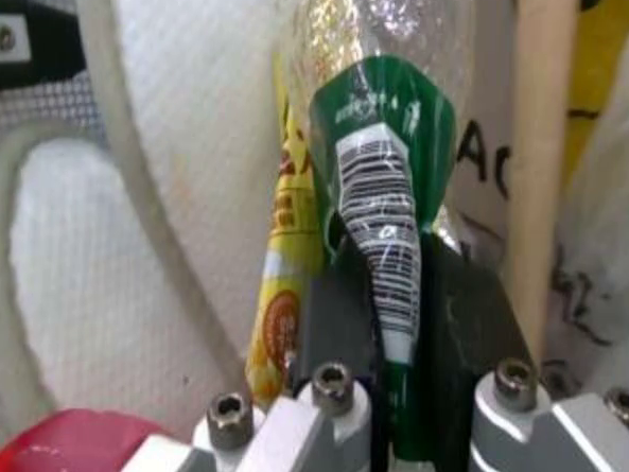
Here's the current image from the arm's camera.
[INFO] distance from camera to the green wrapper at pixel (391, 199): 10.9 cm
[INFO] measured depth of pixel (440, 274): 10.8 cm
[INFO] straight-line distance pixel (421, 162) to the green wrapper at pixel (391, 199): 1.0 cm
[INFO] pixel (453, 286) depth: 10.5 cm
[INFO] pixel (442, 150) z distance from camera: 11.5 cm
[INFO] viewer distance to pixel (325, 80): 11.5 cm
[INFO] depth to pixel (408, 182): 11.0 cm
